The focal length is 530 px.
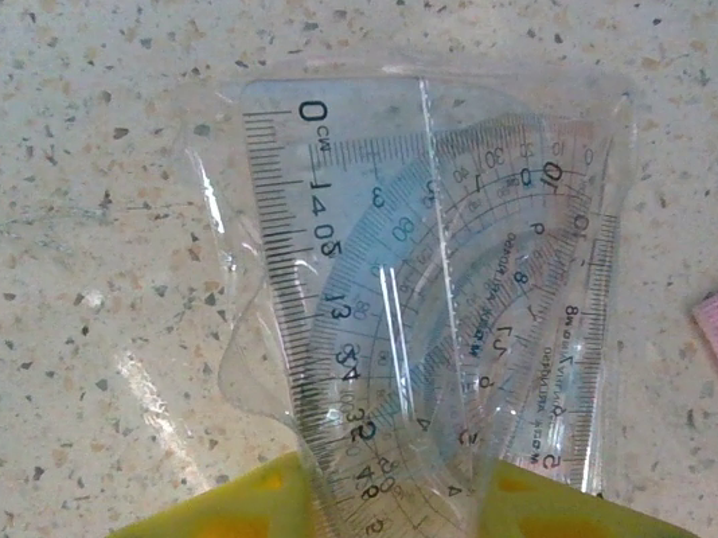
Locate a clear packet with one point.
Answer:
(494, 164)

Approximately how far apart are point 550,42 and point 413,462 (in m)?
0.088

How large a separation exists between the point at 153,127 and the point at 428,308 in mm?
75

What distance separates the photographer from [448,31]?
0.111 metres

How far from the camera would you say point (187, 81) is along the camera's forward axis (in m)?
0.120

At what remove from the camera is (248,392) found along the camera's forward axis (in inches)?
4.57

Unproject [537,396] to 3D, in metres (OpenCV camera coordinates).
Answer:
(0.035, 0.025, 0.100)

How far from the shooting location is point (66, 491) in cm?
12.2

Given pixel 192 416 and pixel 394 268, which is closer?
pixel 394 268

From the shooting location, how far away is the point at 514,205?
0.100m

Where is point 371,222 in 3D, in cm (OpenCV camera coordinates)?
(0.2, -0.8, 9.5)

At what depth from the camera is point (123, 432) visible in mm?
120

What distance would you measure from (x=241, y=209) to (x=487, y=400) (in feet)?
0.215

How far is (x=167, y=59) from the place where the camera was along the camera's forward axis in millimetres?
120

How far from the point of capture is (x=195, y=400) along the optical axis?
0.386 feet

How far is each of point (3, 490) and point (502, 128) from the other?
13.8cm

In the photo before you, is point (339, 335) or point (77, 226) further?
point (77, 226)
